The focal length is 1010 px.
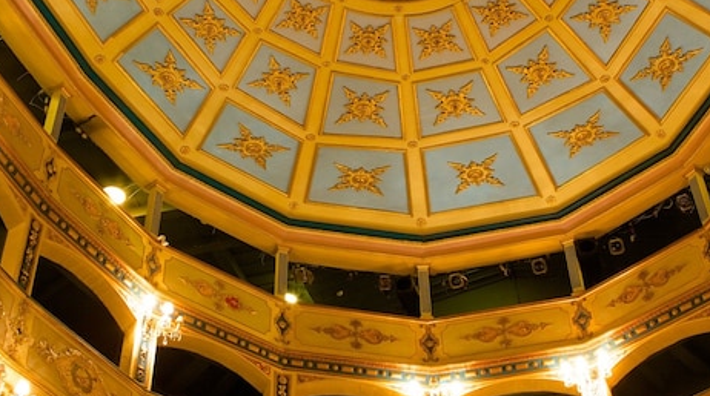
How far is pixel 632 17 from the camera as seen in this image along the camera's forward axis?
17.8m

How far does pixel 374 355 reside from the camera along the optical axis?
17.6 metres

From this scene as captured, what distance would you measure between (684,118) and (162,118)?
9.37m

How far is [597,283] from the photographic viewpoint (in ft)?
61.4

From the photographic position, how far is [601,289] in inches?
686

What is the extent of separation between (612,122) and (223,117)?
7.19 meters

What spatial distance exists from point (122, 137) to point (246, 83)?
257 cm

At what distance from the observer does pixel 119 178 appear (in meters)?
17.9

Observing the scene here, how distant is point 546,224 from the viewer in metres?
19.0

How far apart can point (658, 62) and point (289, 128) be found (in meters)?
6.83

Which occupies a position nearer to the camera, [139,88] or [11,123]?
[11,123]

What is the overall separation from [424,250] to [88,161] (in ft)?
21.2

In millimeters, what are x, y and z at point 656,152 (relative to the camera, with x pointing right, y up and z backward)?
(5465, 836, -18328)

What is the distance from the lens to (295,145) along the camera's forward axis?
1918 cm

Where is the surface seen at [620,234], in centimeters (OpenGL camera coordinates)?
(491, -65, -1892)

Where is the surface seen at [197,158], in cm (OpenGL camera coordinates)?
(-291, 73, -1851)

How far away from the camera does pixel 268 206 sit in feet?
62.6

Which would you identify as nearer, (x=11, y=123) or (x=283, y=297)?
(x=11, y=123)

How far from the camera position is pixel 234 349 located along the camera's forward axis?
54.4 ft

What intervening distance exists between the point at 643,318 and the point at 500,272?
3.58 meters
